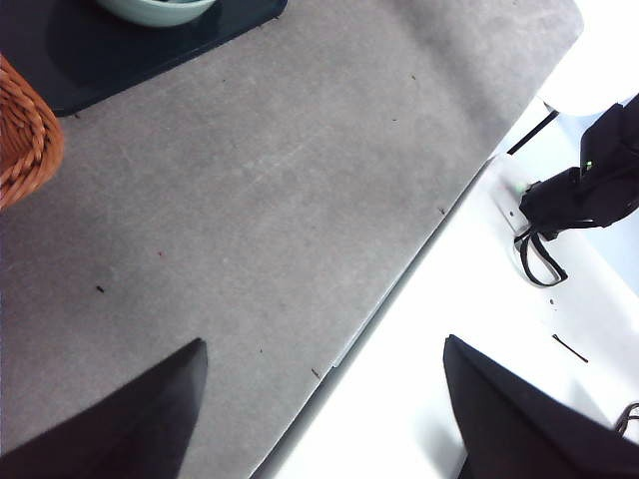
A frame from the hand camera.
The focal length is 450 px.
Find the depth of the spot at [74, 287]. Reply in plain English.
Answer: The spot at [74, 287] sits about 279mm away.
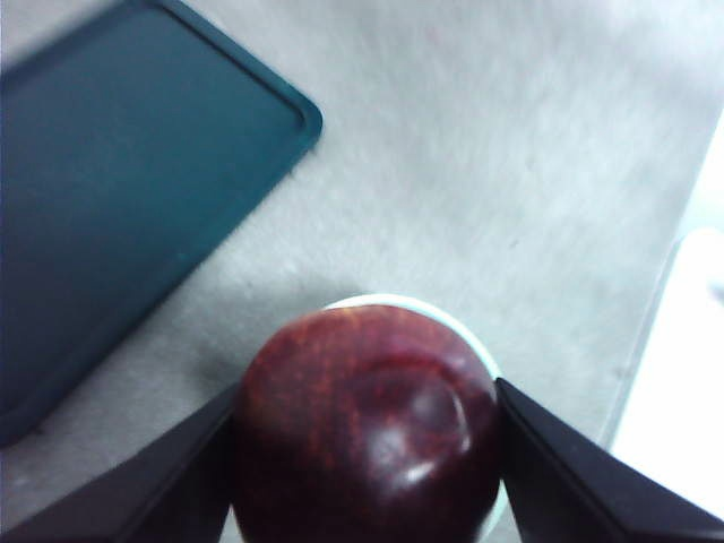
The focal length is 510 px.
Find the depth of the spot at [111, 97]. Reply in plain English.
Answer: The spot at [111, 97] sits about 314mm away.
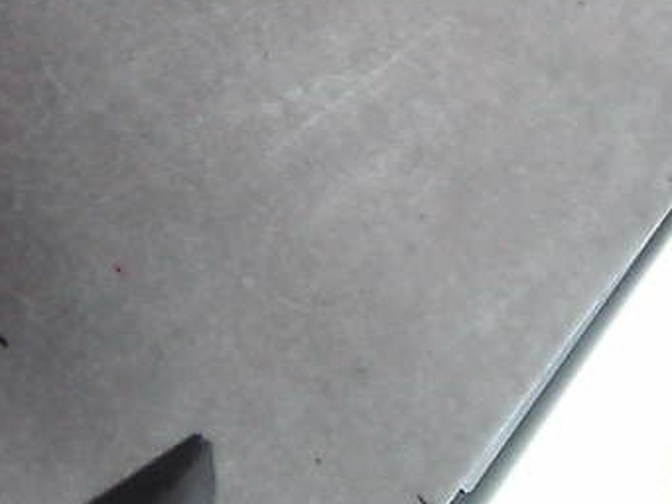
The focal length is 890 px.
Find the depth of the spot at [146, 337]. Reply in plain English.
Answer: The spot at [146, 337] sits about 319mm away.
